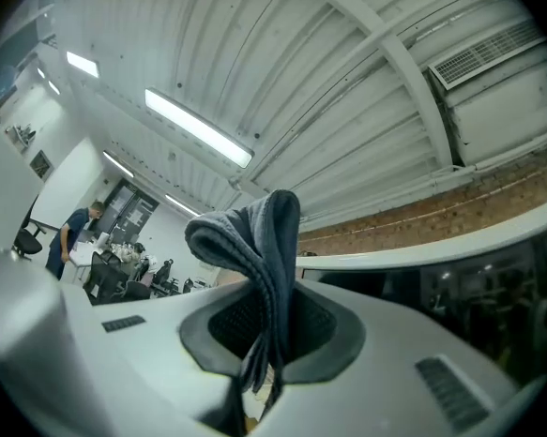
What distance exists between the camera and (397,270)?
364 mm

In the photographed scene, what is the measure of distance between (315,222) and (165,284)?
15.363 ft

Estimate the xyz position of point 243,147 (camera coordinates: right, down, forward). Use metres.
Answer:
(-0.242, -0.566, 1.052)

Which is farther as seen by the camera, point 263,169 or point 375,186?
point 263,169

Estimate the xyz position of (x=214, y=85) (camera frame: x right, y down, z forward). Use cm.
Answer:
(-54.6, -120.4, 94.3)

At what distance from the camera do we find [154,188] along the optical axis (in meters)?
3.555

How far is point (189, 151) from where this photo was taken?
1622 mm

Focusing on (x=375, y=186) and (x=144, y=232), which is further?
(x=144, y=232)

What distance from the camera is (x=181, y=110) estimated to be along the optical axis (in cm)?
83.9

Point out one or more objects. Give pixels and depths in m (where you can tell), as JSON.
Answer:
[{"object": "cloth", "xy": [252, 245], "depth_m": 0.091}, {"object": "tv screen", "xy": [477, 292]}]

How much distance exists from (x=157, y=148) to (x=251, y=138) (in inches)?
82.95

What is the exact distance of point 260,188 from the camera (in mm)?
2062

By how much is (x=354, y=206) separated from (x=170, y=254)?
5239 millimetres

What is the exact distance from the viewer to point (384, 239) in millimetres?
1008

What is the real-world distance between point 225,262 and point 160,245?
5.468 m

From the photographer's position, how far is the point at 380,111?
0.745 meters

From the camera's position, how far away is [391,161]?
1.026 m
